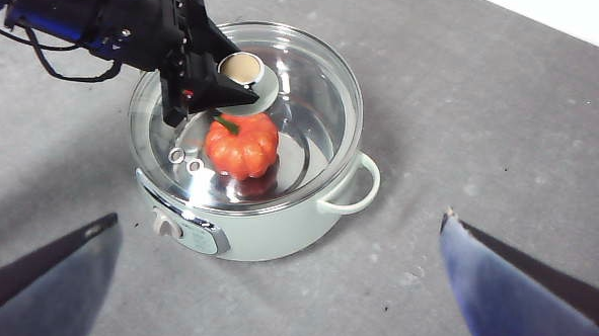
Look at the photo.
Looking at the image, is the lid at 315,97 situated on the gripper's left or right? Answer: right
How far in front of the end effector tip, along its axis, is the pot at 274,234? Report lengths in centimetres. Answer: 26.2 cm
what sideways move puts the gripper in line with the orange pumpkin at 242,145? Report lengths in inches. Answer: left 1.6 in
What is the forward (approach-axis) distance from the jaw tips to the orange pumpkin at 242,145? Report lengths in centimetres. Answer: 33.0 cm
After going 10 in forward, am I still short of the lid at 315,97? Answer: yes
